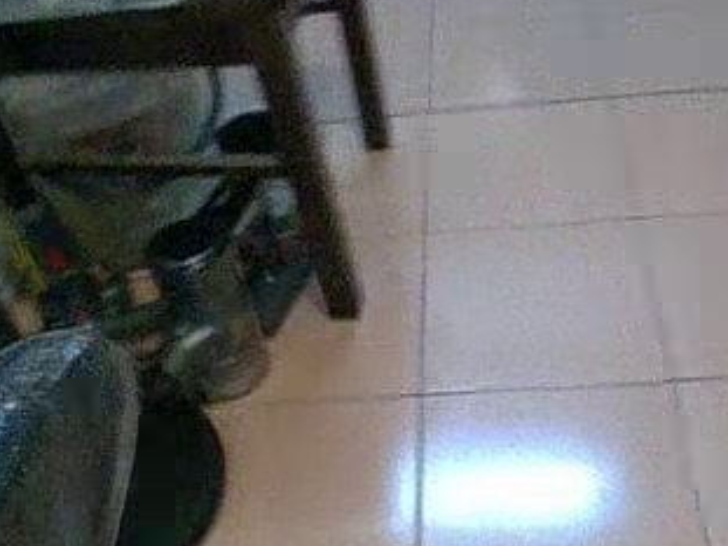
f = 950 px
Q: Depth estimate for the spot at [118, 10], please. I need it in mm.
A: 885
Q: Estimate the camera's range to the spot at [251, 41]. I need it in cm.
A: 89.4
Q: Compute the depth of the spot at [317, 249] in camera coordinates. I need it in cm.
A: 105.8
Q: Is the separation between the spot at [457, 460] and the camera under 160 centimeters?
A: Yes.
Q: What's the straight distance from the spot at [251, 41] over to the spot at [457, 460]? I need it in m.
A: 0.451
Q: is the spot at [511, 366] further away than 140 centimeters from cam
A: No.
